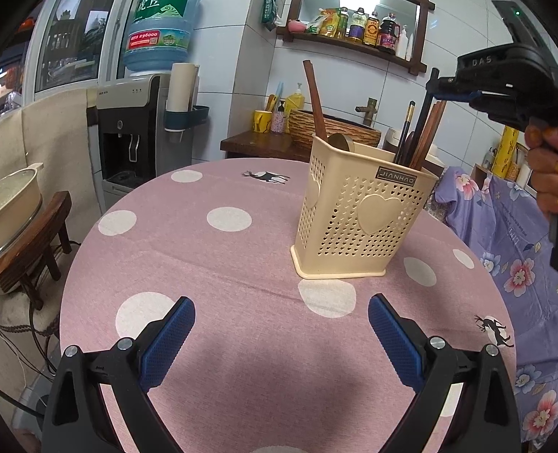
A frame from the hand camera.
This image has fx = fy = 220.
How far from the camera would you say the point at column 221, row 67 is (cm)? Reply in plain English.
The point at column 221, row 67 sits about 67.0 cm away.

If you stretched a string from the point at column 166, row 205 straight to the point at column 402, row 85, how long would it be (cm)? Reply in plain English.
It comes to 118.0 cm.

please estimate depth for the point at column 136, row 243
Give it in cm. Reply in plain English.
Looks like 25.4 cm.

what is distance of the point at column 155, row 370 to the camera
Give it in cm. Reply in plain English.
6.2 cm, roughly.

How far does the point at column 178, row 291 lie from the point of view of this shot (cm)? Reply in plain English.
21.0 cm from the camera.

What's the range from the camera to the point at column 166, row 205 (cm)? Reply in plain English.
The depth is 34.2 cm.

